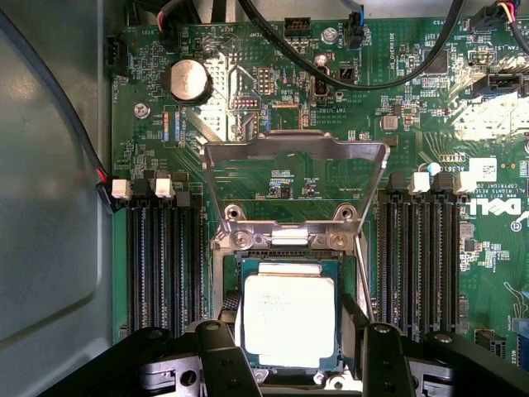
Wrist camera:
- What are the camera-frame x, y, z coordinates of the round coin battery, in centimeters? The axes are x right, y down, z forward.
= -3.7, -6.0, 16.0
